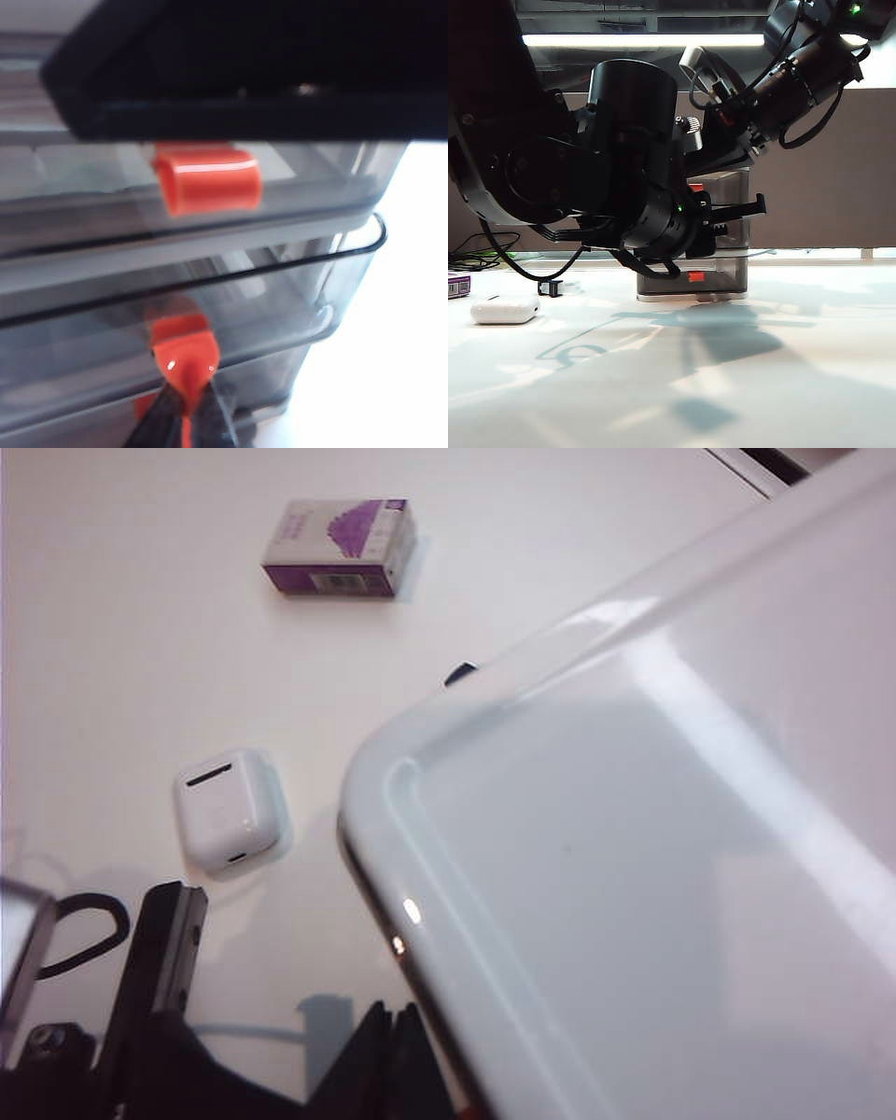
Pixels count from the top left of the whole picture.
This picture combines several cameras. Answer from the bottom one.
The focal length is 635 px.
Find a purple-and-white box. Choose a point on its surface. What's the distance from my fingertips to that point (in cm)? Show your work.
Where the fingertips would meet: pixel (397, 1029), depth ~ 9.6 cm
Purple-and-white box: pixel (338, 545), depth ~ 35.3 cm
Ahead = object depth - fingertip depth = 35.3 - 9.6 = 25.7 cm
Right of the fingertips ~ -5.6 cm
Down from the fingertips ~ -16.8 cm
Distance = sqrt(ahead**2 + right**2 + down**2) = sqrt(25.7**2 + (-5.6)**2 + (-16.8)**2) = 31.2 cm
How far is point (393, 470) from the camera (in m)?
0.426
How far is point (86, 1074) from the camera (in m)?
0.151
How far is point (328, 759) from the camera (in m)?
0.314
